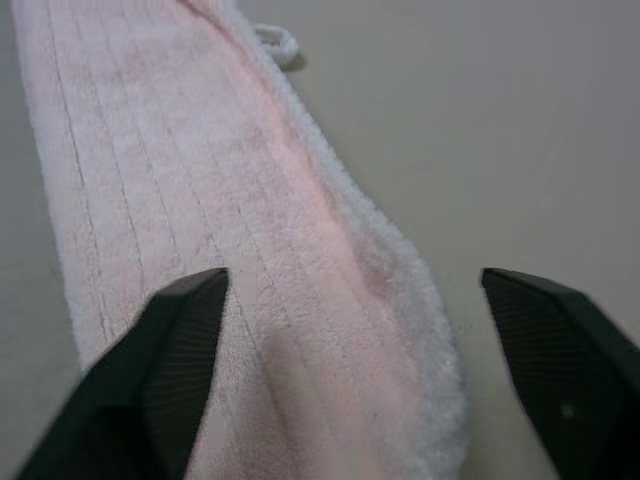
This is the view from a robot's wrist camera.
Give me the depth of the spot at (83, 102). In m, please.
0.180 m
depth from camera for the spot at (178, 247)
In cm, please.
14.1 cm
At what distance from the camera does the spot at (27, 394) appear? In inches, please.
4.7 in
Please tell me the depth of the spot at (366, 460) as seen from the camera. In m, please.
0.108 m
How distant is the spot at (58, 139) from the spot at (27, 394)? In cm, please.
10.5 cm
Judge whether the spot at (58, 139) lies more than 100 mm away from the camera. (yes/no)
yes
